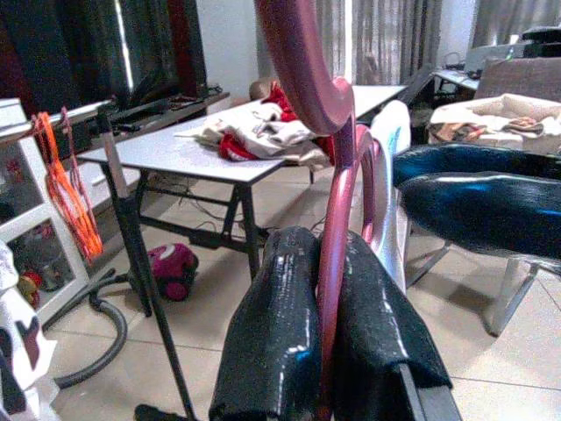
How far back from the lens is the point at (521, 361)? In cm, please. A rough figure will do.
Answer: 103
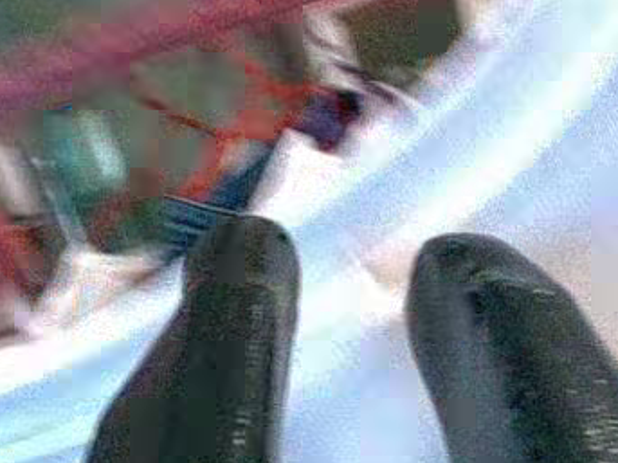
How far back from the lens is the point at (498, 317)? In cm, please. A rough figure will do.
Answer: 7
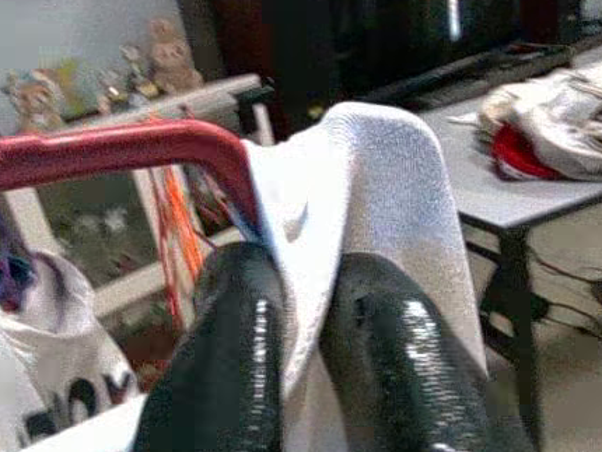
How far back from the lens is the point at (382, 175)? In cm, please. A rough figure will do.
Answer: 11
